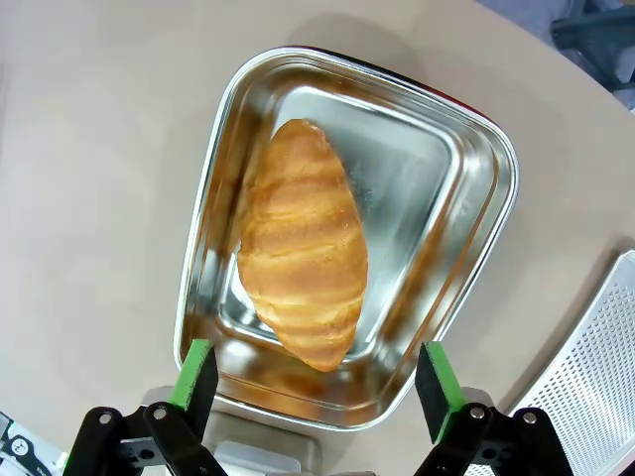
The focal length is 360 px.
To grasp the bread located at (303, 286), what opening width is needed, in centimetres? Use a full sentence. The estimated width of the bread located at (303, 286) is 6.2 cm.
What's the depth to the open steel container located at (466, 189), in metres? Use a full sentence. The open steel container located at (466, 189) is at a depth of 0.173 m.
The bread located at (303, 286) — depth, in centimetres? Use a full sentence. Seen from the camera, the bread located at (303, 286) lies at a depth of 16.8 cm.
